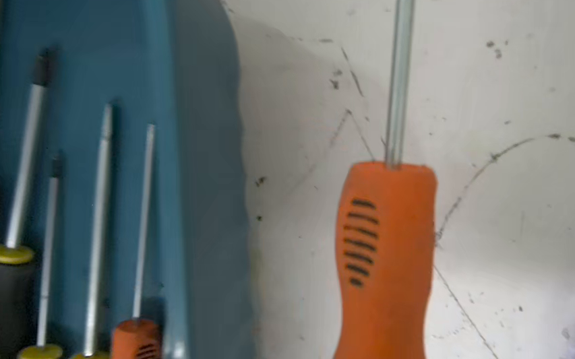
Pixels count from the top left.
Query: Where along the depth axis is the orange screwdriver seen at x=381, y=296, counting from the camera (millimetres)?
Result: 76 mm
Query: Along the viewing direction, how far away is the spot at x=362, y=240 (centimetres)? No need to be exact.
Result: 8 cm
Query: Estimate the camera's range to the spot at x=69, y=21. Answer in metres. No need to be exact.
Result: 0.19 m
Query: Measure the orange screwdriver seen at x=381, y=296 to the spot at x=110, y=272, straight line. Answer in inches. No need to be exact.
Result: 6 in
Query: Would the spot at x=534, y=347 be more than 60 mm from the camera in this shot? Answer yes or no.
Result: yes
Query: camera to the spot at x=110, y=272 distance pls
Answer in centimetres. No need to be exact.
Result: 19 cm
